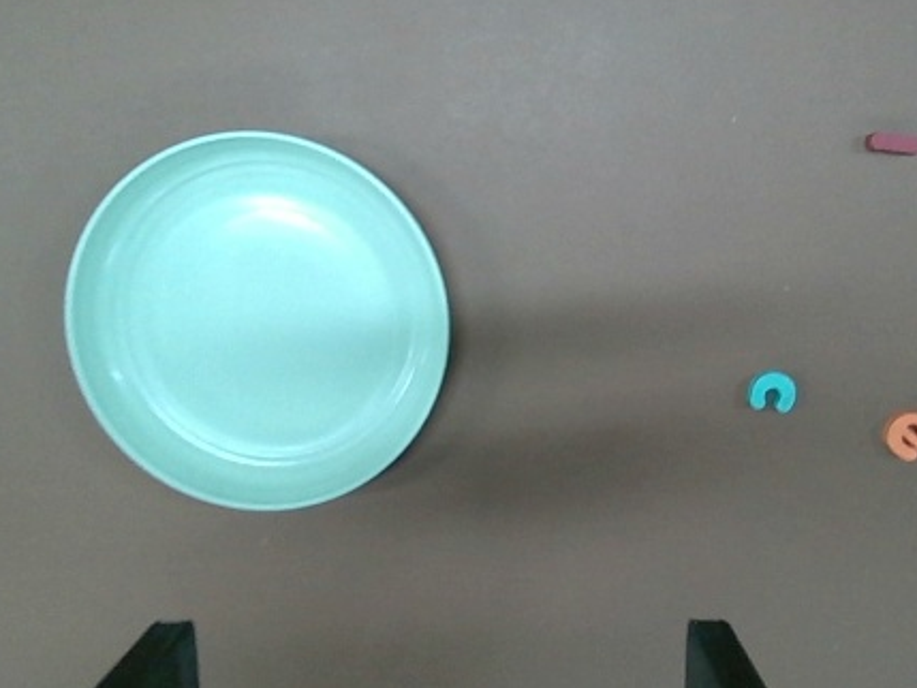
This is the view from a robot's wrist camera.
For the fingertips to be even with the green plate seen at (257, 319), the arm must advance 28.4 centimetres.
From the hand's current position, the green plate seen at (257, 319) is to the left.
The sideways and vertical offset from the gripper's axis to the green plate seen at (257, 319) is 11.8 centimetres left and 4.1 centimetres up.
